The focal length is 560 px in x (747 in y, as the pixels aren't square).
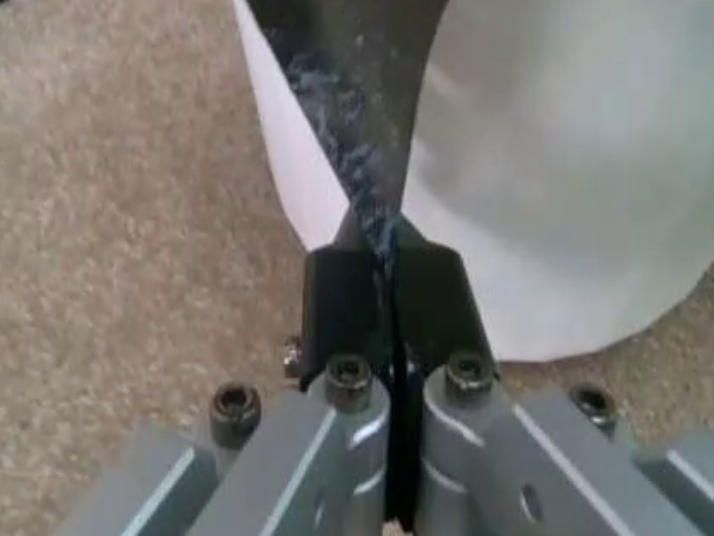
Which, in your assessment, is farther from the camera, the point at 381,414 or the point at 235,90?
the point at 235,90

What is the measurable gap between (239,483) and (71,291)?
8.05 inches

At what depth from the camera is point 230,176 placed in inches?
10.67

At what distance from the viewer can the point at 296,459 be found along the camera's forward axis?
0.243ft

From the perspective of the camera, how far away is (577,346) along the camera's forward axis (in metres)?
0.223

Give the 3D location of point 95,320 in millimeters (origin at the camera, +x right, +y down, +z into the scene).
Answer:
(-113, 17, 233)

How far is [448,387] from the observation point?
93 millimetres

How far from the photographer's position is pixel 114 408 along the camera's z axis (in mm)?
215

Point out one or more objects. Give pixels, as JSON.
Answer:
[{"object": "trash bin", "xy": [601, 141]}]

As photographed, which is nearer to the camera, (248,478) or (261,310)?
(248,478)

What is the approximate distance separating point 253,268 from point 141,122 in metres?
0.103

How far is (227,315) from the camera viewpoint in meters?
0.233

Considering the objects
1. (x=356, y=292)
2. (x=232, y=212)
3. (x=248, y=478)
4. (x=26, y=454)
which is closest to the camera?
(x=248, y=478)

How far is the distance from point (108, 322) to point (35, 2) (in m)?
0.218

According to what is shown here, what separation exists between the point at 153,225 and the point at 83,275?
0.116 feet

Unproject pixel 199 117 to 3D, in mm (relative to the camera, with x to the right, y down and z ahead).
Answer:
(-85, -61, 292)

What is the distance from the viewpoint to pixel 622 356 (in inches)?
9.01

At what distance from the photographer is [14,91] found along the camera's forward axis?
1.009ft
